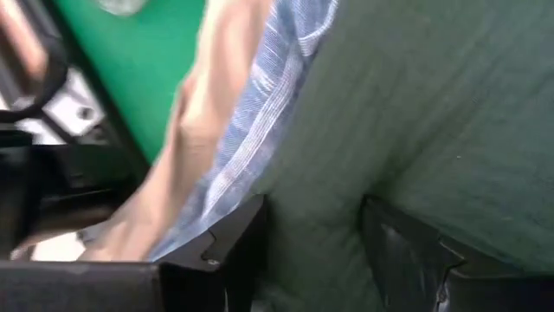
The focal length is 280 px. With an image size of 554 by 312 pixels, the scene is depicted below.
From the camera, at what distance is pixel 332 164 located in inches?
3.98

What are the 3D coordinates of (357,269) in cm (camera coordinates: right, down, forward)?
(2.9, 4.1, 10.2)

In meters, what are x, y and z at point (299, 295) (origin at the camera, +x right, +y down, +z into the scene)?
(0.007, 0.049, 0.101)

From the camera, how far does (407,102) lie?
10.1 centimetres

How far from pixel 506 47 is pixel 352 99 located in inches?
2.14

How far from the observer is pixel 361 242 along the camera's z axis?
10.3 centimetres

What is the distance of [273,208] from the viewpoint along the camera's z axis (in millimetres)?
103

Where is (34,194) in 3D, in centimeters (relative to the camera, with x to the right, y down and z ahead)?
(-10.7, 1.6, 12.0)

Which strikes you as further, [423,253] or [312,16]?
[312,16]

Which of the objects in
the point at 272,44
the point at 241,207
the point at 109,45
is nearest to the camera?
the point at 241,207

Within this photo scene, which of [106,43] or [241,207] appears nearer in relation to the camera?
[241,207]

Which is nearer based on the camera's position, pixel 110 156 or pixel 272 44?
pixel 272 44

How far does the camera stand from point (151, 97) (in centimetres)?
21.5

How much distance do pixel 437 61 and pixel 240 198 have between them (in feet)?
0.294

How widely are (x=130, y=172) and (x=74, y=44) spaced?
121 mm

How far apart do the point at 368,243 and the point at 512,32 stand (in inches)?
3.42

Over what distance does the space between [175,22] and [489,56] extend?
201 millimetres

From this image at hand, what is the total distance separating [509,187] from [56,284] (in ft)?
0.398

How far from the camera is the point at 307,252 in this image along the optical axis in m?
0.102

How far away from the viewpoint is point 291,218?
0.335 ft

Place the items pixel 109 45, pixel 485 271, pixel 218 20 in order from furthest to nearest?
pixel 109 45
pixel 218 20
pixel 485 271

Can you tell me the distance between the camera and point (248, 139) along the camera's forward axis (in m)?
0.118

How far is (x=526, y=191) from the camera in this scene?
92mm
